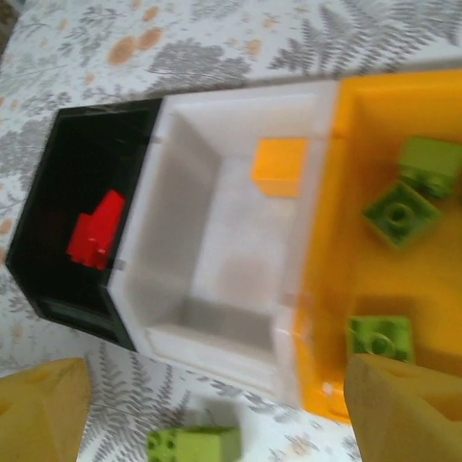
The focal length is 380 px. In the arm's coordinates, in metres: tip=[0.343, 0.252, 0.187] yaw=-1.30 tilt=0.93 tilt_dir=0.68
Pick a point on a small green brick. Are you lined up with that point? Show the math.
Small green brick: pixel (400, 216)
Spot straight below the gripper: (326, 377)
Error right in the image ≈ 0.049 m
Error up in the image ≈ 0.089 m
Image right, in the arm's axes = (cos(yaw), sin(yaw)) = (cos(-1.30), sin(-1.30)) = (0.267, -0.964)
Image up, in the arm's axes = (-sin(yaw), cos(yaw)) = (0.964, 0.267)
Move = error right · image right + error up · image up = 0.049 · (0.267, -0.964) + 0.089 · (0.964, 0.267) = (0.099, -0.023) m
Target = tip + move = (0.343, 0.252) + (0.099, -0.023) = (0.442, 0.229) m
Length of the move = √(0.099² + (-0.023)²) = 0.102 m
Lined up (within 0.02 m)? 0.102 ≥ 0.02, so no
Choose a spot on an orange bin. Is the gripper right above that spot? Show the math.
Orange bin: pixel (428, 283)
Spot straight below the gripper: (326, 377)
Error right in the image ≈ 0.056 m
Error up in the image ≈ 0.051 m
Image right, in the arm's axes = (cos(yaw), sin(yaw)) = (cos(-1.30), sin(-1.30)) = (0.267, -0.964)
Image up, in the arm's axes = (-sin(yaw), cos(yaw)) = (0.964, 0.267)
Move = error right · image right + error up · image up = 0.056 · (0.267, -0.964) + 0.051 · (0.964, 0.267) = (0.064, -0.040) m
Target = tip + move = (0.343, 0.252) + (0.064, -0.040) = (0.407, 0.212) m
Length of the move = √(0.064² + (-0.040)²) = 0.075 m
Lined up (within 0.02 m)? 0.075 ≥ 0.02, so no
